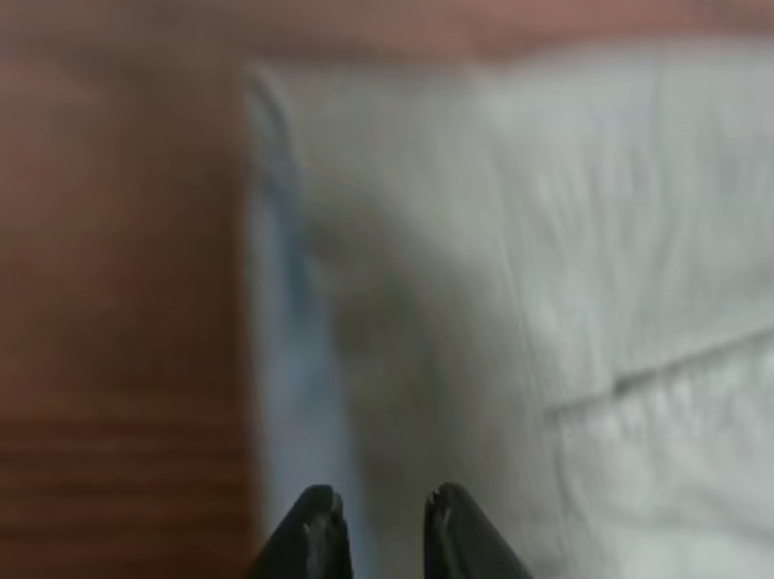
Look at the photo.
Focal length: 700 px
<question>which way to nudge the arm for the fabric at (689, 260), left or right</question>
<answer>right</answer>
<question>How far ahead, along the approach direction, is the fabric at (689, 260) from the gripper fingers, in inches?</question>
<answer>2.9 inches</answer>
